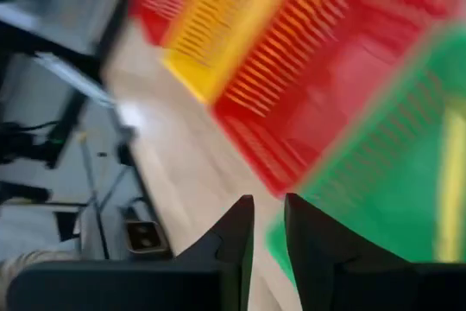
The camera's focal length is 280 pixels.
does the yellow marker fall within 8.7 cm of gripper tips
Answer: no
